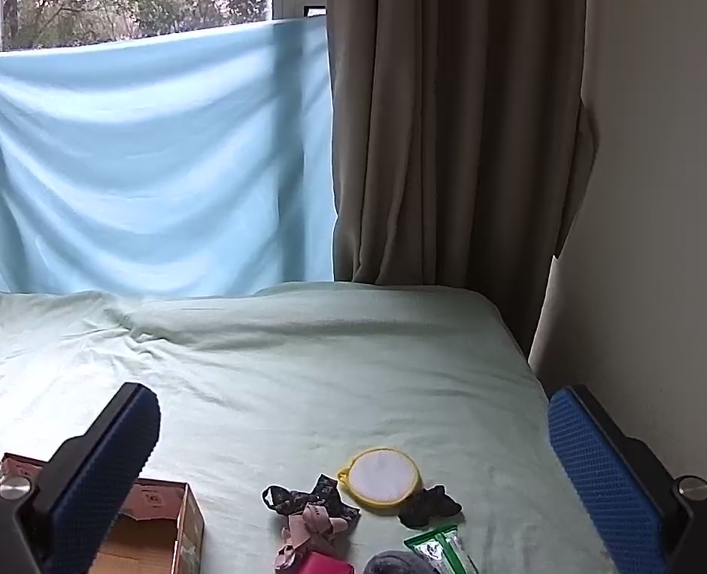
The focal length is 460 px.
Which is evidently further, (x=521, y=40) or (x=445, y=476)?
(x=521, y=40)

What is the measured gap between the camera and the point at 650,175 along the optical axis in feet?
2.409

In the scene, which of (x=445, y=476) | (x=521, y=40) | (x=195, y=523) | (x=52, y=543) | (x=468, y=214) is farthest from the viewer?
(x=468, y=214)

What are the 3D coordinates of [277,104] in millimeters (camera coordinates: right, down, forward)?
(-184, -440, 1048)

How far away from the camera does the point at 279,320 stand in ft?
3.036

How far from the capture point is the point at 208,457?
67.2 cm

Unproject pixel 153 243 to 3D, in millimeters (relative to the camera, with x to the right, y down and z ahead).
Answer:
(-548, -113, 1183)

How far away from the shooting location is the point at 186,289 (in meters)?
1.244

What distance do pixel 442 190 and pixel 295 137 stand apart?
38.4 centimetres

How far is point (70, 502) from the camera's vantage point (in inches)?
2.77

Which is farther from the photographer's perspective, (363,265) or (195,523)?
(363,265)

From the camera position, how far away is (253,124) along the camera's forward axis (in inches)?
41.99

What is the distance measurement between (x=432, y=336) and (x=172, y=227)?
0.739 m

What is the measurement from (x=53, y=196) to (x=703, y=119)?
4.956 ft

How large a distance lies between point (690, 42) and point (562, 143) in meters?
0.434

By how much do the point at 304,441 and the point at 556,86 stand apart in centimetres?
91.6

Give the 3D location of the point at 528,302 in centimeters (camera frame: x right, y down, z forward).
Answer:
(46.3, 4.5, 116.6)

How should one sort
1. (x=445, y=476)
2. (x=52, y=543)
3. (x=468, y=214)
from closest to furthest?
(x=52, y=543) < (x=445, y=476) < (x=468, y=214)

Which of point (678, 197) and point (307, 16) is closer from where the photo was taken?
point (678, 197)

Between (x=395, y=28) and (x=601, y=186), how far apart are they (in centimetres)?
56.6

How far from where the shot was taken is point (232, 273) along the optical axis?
4.102 ft

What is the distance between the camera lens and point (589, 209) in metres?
0.975

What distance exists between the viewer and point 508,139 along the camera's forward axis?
3.253 feet
